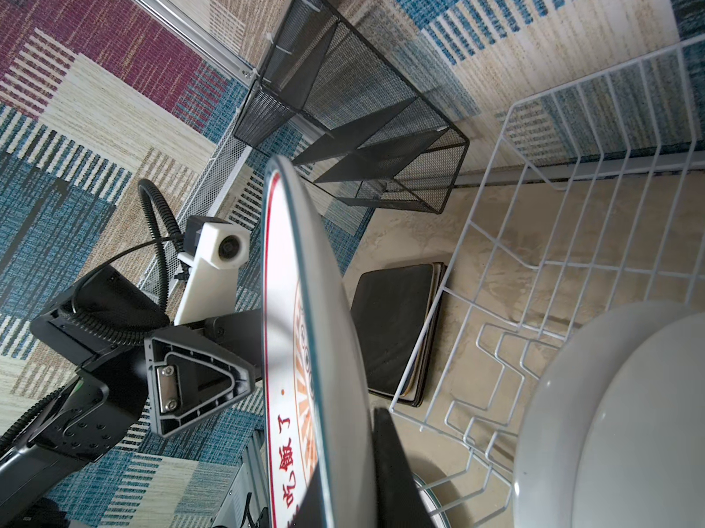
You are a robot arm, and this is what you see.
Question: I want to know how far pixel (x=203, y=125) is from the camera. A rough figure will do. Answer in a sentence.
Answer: The distance between the lens and pixel (x=203, y=125) is 67 centimeters.

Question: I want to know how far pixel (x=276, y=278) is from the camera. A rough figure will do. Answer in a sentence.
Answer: The distance between the lens and pixel (x=276, y=278) is 19 centimeters.

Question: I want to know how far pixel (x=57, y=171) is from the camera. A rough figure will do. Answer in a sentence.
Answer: The distance between the lens and pixel (x=57, y=171) is 58 centimeters.

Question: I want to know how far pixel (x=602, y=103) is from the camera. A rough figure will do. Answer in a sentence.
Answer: The distance between the lens and pixel (x=602, y=103) is 32 centimeters.

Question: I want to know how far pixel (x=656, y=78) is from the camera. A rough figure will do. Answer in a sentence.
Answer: The distance between the lens and pixel (x=656, y=78) is 28 centimeters.

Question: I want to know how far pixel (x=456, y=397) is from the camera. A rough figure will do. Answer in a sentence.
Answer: The distance between the lens and pixel (x=456, y=397) is 40 centimeters.

